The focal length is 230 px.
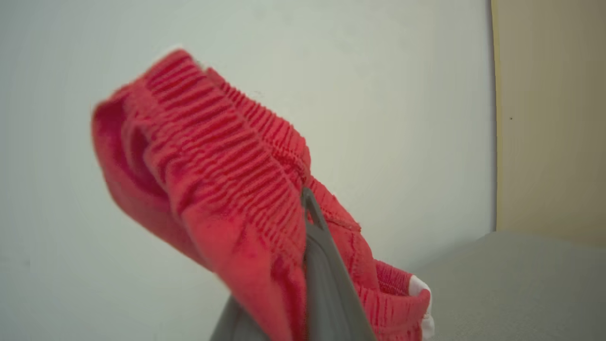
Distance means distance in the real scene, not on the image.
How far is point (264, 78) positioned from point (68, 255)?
0.48 meters

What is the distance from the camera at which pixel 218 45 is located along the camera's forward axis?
16.79 inches

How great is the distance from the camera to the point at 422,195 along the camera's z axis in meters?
0.69

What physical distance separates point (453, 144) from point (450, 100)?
0.453ft

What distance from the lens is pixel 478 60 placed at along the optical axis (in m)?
0.73

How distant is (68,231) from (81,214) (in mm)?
34

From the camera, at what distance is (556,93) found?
61.5cm

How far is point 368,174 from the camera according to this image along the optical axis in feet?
1.99

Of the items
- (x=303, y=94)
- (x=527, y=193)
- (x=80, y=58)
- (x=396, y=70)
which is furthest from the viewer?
(x=527, y=193)

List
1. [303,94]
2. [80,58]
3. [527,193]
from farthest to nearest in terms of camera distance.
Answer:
[527,193] > [303,94] > [80,58]

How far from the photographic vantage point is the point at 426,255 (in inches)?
28.78

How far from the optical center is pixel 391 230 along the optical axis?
65.9cm

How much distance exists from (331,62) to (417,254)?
608 millimetres

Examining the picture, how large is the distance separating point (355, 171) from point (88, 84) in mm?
550

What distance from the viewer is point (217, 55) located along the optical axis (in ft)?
1.41

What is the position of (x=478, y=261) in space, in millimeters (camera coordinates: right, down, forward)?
(476, 199, 605)

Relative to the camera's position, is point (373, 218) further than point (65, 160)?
Yes

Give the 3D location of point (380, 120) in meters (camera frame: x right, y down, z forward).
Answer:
(0.205, -0.178, 0.604)

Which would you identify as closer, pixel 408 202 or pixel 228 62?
pixel 228 62

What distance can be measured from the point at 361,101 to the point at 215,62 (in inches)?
13.60

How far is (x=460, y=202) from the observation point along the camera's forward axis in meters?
0.78

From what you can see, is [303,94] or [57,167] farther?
[303,94]

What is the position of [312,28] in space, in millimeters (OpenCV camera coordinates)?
(20, -348, 495)
